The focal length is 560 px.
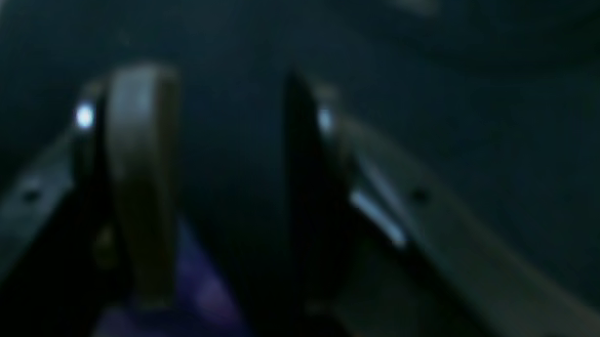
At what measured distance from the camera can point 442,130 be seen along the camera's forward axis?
212 millimetres

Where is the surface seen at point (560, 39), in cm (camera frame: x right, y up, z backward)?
(9.8, 5.0, -22.7)

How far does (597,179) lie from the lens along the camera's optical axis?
0.21m

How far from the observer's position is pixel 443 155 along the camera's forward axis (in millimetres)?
208

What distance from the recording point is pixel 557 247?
0.649ft

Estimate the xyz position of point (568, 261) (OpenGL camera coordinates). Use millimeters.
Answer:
(86, -30, -196)

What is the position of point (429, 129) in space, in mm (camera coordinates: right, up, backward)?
(46, 14, -212)

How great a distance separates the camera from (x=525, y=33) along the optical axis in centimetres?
22.8

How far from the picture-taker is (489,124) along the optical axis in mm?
214

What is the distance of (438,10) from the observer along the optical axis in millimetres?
231

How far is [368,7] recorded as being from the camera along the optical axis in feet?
0.76

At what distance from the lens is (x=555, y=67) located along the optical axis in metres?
0.22
